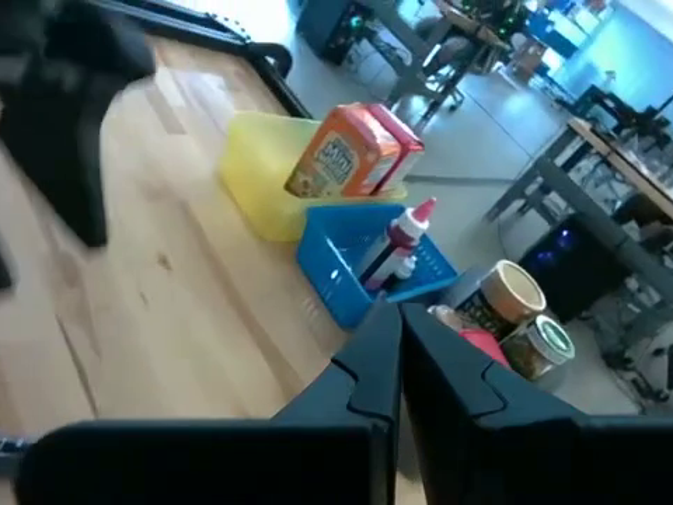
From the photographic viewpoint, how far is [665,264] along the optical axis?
242.7 cm

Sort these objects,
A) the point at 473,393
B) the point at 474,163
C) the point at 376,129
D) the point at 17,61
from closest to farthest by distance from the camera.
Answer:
the point at 473,393 < the point at 17,61 < the point at 376,129 < the point at 474,163

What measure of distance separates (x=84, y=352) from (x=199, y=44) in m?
0.51

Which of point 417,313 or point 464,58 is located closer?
point 417,313

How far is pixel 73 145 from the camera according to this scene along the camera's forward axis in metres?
0.20

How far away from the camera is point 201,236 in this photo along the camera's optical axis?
1.346 feet

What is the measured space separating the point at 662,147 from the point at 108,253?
11.584 ft

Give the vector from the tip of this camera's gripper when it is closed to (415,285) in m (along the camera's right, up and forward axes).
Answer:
(0.071, -0.019, 0.396)

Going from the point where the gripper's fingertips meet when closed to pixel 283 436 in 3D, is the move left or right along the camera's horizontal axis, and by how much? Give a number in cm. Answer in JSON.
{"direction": "left", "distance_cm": 2.2}

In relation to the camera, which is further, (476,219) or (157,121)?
(476,219)

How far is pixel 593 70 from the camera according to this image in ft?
13.61

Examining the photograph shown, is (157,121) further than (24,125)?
Yes

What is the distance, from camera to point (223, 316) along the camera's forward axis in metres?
0.36

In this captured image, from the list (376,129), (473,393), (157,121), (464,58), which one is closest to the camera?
(473,393)

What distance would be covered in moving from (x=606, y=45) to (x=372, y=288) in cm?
472.8

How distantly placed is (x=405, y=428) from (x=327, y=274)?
149mm

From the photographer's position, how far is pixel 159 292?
1.149 ft

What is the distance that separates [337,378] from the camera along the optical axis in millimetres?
69

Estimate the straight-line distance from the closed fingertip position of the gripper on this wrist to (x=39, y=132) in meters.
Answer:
0.19

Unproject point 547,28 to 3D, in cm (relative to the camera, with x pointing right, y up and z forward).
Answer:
(207.9, 220.4, 433.6)

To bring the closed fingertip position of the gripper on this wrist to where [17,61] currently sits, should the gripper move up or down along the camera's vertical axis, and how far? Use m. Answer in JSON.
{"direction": "up", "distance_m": 0.095}

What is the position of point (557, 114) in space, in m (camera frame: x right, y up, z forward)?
(2.223, 1.391, 4.441)

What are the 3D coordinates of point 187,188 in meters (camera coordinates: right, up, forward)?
(-0.141, 0.061, 0.444)

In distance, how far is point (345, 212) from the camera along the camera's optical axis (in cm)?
45.5

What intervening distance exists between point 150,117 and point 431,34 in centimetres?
315.6

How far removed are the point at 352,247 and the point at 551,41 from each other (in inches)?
190.57

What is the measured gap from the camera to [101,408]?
275 millimetres
